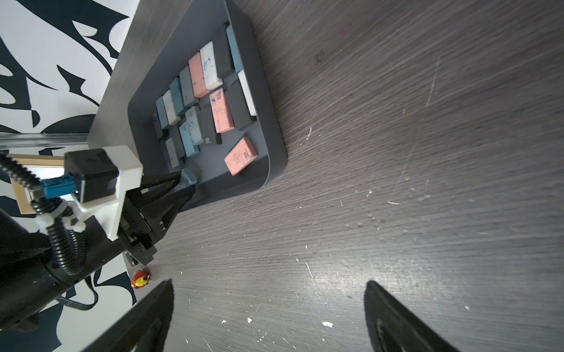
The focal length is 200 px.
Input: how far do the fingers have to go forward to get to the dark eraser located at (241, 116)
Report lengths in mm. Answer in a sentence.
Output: Projected onto the approach axis, the distance from the fingertips to the dark eraser located at (241, 116) comes to 169 mm.
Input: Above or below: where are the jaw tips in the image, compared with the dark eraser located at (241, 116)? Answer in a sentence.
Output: The jaw tips appear below the dark eraser located at (241, 116) in the image.
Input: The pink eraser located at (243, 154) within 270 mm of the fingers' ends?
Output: Yep.
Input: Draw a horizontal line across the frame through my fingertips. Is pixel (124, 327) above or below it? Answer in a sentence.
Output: Pixel (124, 327) appears below the fingertips in the frame.
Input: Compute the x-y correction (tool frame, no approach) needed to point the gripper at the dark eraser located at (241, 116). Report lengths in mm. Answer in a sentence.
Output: In its own frame, the gripper should go toward the dark eraser located at (241, 116) by 38 mm to the left and 45 mm up.
